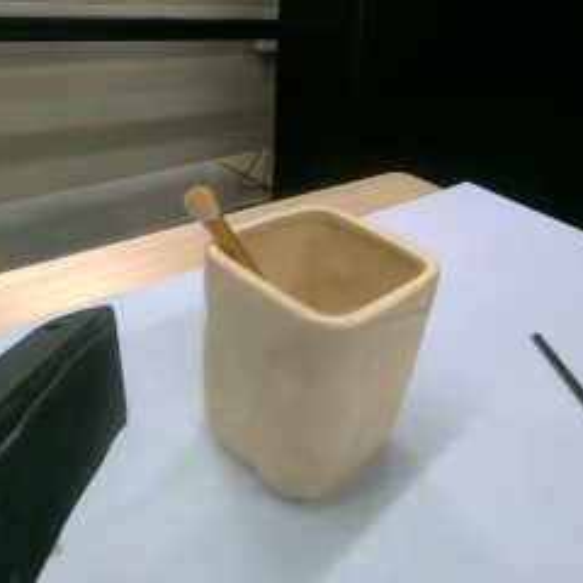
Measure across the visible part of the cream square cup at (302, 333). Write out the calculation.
Actual size ≈ 13.2 cm
Opposite edges: (262, 476), (337, 212)
Size in the image = sqrt((337 - 262)^2 + (476 - 212)^2) = 274 px
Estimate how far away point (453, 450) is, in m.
0.289
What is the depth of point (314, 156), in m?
1.532
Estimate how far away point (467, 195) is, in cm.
61.6
